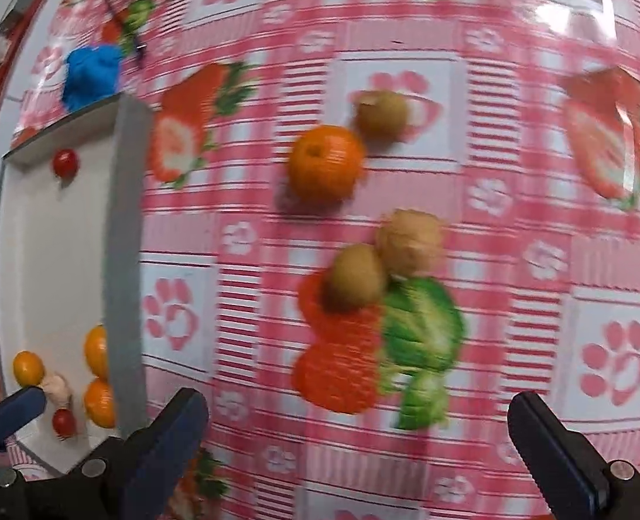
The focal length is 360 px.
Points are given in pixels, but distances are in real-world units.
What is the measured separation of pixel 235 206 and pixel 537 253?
0.160 m

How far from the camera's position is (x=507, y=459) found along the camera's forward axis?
14.5cm

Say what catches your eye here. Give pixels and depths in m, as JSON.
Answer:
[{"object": "walnut-like fruit", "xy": [409, 243], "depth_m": 0.143}]

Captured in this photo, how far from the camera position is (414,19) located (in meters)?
0.174

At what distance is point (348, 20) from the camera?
0.609ft

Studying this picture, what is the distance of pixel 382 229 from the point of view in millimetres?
155

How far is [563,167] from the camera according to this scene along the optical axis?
146 mm

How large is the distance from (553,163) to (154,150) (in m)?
0.243

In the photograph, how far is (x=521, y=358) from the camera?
5.82 inches

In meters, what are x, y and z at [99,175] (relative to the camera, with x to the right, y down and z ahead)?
(-0.172, -0.067, 0.238)

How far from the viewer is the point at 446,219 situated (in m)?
0.164

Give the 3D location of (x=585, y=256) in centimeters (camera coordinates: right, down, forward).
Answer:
(12.7, -0.4, 14.0)

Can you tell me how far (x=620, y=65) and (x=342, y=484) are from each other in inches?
11.63

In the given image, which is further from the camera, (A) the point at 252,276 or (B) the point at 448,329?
(A) the point at 252,276

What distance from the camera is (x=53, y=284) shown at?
0.830ft

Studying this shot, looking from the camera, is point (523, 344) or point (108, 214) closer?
point (523, 344)

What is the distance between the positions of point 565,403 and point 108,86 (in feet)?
1.214

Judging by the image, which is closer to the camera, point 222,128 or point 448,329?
point 448,329
